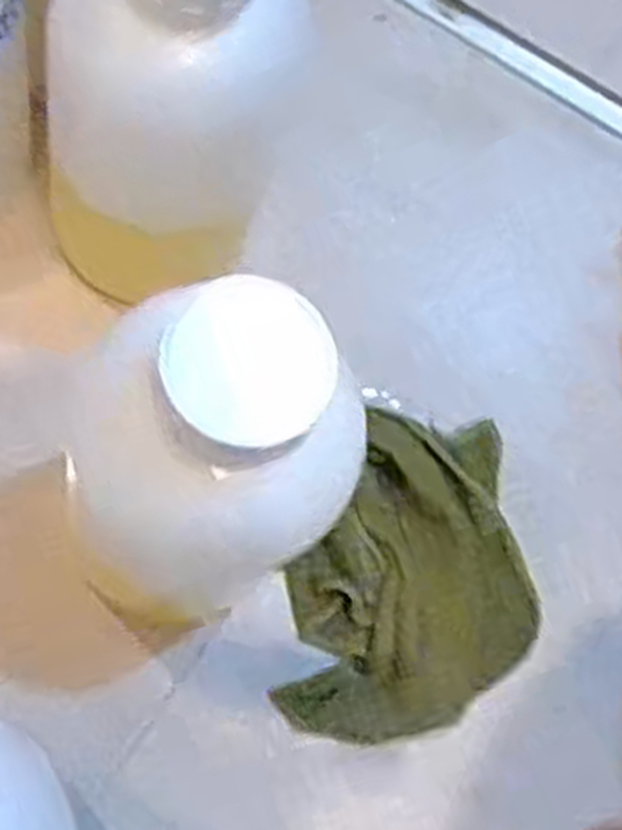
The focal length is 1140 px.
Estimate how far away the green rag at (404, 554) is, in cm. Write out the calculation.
Endpoints: (374, 405), (374, 745)
Real span ≈ 14.7 cm
Span in pixels = 745 - 405 = 340 px
Depth = focal length * real span / span in pixels = 1140 * 14.7 / 340 = 49.3 cm
